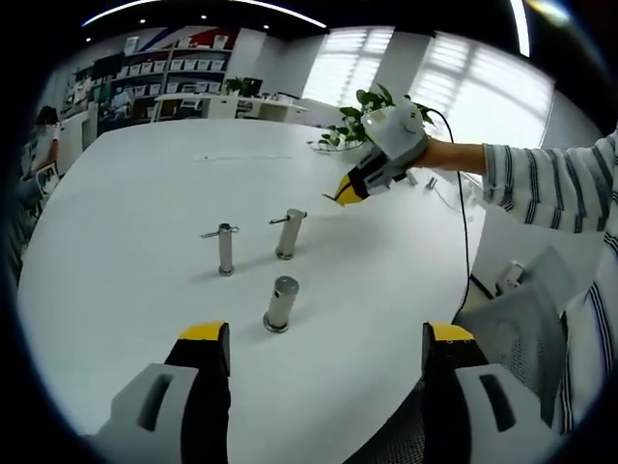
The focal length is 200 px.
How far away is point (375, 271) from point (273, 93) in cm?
560.4

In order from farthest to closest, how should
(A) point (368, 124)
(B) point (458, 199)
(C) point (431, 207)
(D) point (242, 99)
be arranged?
1. (D) point (242, 99)
2. (B) point (458, 199)
3. (C) point (431, 207)
4. (A) point (368, 124)

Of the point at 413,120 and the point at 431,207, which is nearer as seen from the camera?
the point at 413,120

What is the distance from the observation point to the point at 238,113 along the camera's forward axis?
3.456m

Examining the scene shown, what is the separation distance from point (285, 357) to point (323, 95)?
4.090 metres

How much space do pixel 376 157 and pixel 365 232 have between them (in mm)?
144

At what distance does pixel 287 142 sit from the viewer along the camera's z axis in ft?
2.366

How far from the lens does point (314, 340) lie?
187 millimetres

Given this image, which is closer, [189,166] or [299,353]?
[299,353]

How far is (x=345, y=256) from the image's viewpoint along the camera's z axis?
306mm

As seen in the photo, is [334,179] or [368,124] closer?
[368,124]

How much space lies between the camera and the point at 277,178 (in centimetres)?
44.5

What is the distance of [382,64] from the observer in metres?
2.084

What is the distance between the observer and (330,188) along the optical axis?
0.493m

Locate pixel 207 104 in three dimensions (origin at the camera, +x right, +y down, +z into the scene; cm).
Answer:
(-167.8, -191.0, 217.7)

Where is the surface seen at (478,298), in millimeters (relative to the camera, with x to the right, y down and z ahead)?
(1693, 674, 1664)

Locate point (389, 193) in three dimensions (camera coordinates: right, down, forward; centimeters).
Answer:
(21.2, -13.2, 60.9)

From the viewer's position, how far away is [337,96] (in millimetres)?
2965

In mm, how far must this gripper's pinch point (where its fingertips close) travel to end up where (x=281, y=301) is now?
52

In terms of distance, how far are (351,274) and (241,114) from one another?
4.509 metres

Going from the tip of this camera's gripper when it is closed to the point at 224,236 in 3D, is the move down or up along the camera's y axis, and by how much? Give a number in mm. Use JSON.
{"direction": "up", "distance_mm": 58}

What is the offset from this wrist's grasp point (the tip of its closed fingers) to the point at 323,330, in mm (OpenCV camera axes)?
(-3, 40, 84)

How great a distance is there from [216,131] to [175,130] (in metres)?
0.184

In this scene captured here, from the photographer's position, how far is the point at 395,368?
18.0cm

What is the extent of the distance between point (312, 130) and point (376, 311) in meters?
1.190

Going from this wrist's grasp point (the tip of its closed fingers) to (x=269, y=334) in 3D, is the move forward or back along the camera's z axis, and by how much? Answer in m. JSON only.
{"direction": "forward", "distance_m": 0.062}

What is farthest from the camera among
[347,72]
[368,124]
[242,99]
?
[347,72]
